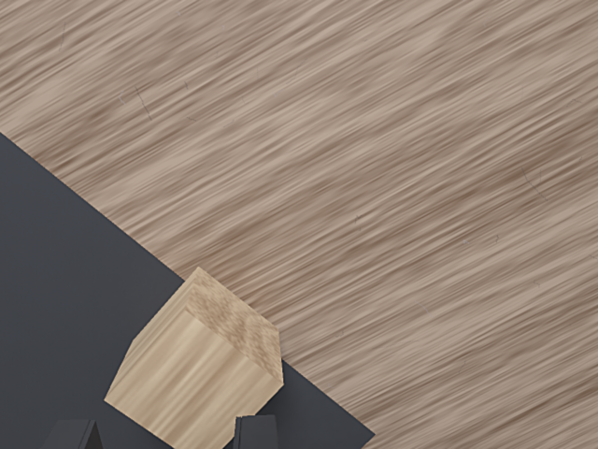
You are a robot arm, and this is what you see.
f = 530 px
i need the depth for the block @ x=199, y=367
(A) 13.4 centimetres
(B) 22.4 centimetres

A

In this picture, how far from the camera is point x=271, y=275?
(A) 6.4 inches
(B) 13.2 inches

A

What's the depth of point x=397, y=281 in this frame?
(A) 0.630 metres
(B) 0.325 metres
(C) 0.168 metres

C

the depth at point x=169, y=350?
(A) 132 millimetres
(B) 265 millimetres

A

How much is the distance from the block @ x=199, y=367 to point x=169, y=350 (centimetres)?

0.9 centimetres

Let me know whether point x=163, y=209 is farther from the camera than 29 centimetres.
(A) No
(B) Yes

A

